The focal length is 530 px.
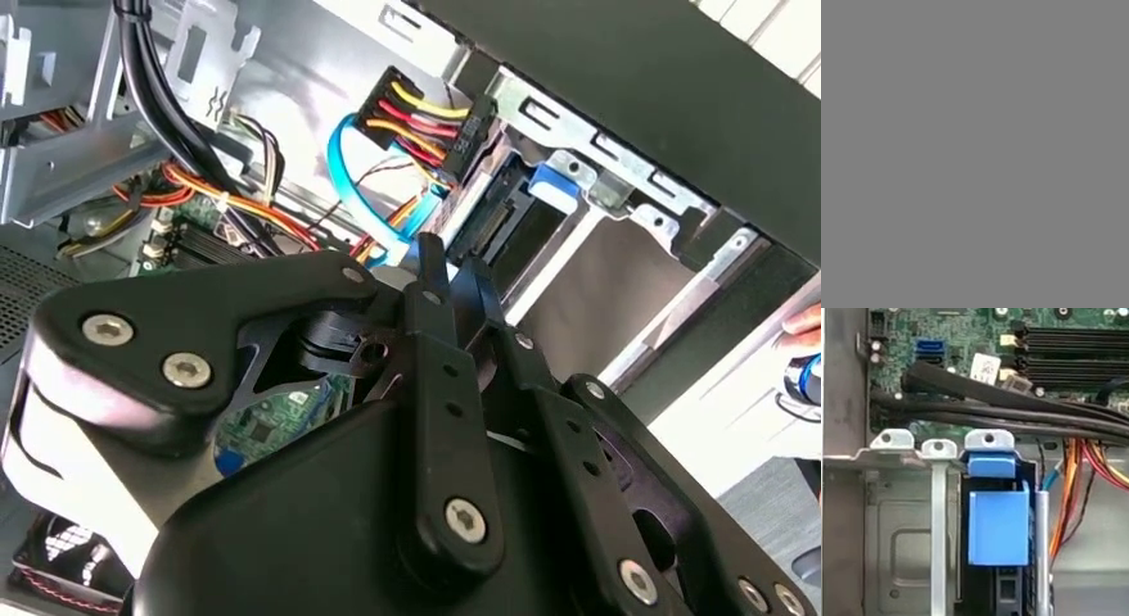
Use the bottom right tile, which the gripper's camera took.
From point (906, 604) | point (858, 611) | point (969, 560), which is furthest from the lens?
point (906, 604)

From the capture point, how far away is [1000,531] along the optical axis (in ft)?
0.612

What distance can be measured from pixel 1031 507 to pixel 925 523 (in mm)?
157

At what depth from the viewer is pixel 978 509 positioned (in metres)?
0.188

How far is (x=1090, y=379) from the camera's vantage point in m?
0.323

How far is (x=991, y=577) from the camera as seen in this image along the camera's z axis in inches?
7.50

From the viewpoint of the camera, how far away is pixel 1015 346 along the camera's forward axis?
31.8cm

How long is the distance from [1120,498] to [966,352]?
138mm

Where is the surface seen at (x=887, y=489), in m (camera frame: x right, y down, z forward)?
(-0.055, 0.018, 0.345)

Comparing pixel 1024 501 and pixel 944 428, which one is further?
pixel 944 428

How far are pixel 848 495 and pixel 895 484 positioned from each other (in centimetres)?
4.3

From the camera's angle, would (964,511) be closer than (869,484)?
Yes

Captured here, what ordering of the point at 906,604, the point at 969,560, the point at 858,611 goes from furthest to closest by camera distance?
1. the point at 906,604
2. the point at 858,611
3. the point at 969,560

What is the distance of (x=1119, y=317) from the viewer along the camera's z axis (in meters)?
0.329

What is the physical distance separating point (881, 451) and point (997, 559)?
0.059 meters

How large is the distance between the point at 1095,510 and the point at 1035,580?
157mm

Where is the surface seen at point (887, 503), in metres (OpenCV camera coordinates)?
(-0.055, 0.027, 0.344)

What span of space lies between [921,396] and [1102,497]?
135 mm

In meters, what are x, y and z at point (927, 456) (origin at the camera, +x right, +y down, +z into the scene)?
(-0.016, -0.002, 0.189)

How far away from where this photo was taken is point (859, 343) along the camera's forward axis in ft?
1.038

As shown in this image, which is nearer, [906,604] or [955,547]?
[955,547]

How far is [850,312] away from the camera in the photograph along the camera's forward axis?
299mm

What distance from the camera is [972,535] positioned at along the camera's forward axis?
18.5cm
